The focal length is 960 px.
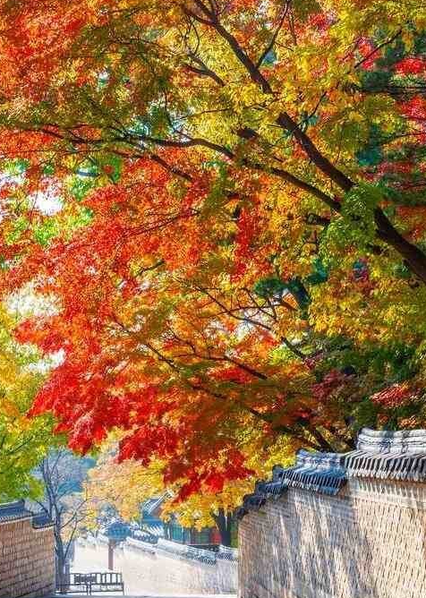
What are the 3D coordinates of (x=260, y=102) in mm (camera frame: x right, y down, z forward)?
(527, -2163, 10570)

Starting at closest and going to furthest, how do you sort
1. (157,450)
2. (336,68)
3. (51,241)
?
(336,68) → (51,241) → (157,450)

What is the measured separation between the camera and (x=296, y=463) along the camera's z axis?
1642 centimetres

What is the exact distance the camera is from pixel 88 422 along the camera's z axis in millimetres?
15911

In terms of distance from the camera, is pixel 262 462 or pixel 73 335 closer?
pixel 73 335

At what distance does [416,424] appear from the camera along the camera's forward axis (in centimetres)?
1269

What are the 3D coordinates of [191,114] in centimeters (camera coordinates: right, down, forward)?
(-25, -218, 1130)

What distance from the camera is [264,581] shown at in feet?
64.9

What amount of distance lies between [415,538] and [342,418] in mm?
6229

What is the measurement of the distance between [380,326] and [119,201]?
3746 mm

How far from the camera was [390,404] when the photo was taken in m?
13.0

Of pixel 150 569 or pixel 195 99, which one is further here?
pixel 150 569

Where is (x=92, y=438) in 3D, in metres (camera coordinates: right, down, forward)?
(-2.01, 2.32, 16.02)

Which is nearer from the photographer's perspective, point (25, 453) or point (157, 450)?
point (157, 450)

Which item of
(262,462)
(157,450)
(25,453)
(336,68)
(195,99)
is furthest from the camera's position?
(25,453)

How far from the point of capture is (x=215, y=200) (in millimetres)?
10638

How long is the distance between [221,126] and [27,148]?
2236mm

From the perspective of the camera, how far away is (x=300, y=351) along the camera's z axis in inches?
671

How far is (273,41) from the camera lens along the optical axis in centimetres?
1171

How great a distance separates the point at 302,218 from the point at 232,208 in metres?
1.00

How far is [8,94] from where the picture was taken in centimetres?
1040

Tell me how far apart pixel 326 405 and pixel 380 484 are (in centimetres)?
498

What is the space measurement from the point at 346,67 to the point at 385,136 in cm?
251
